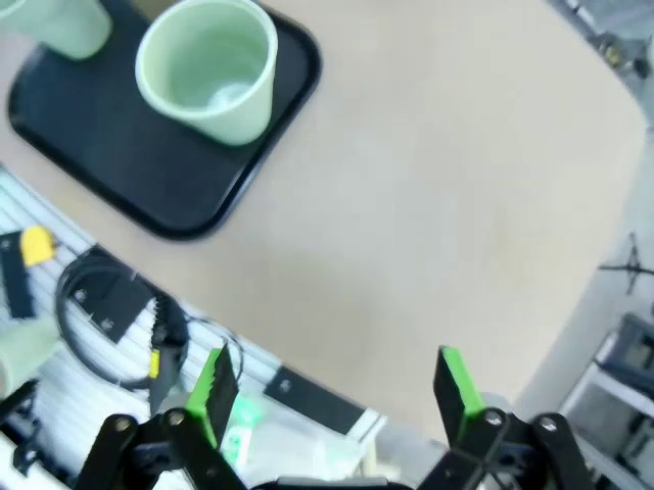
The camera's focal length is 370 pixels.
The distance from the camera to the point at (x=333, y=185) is 14.5 inches.
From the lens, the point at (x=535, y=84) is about 14.9 inches away.
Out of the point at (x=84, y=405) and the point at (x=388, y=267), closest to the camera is the point at (x=388, y=267).
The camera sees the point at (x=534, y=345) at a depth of 16.5 inches.
